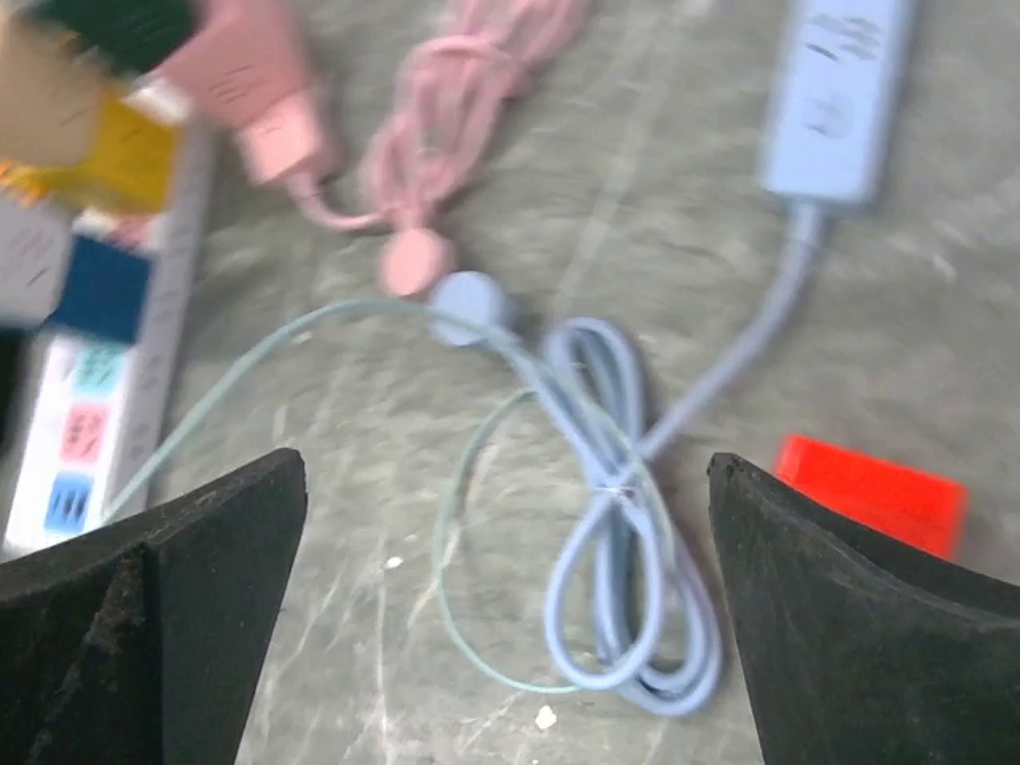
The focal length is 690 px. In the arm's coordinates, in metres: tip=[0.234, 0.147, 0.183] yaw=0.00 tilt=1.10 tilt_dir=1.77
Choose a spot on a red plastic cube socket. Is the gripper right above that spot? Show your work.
Red plastic cube socket: pixel (899, 501)
Where the gripper would land: (653, 491)
Offset right in the image ≈ 0.089 m
Offset up in the image ≈ -0.005 m
Image right, in the arm's axes = (cos(yaw), sin(yaw)) = (cos(0.00), sin(0.00)) = (1.000, 0.000)
Image up, in the arm's axes = (-sin(yaw), cos(yaw)) = (0.000, 1.000)
Move = offset right · image right + offset up · image up = 0.089 · (1.000, 0.000) + (-0.005) · (0.000, 1.000) = (0.089, -0.005) m
New position = tip + move = (0.234, 0.147) + (0.089, -0.005) = (0.323, 0.142) m
Distance to move = √(0.089² + (-0.005)²) = 0.089 m
Lined up (within 0.02 m)? 0.089 ≥ 0.02, so no
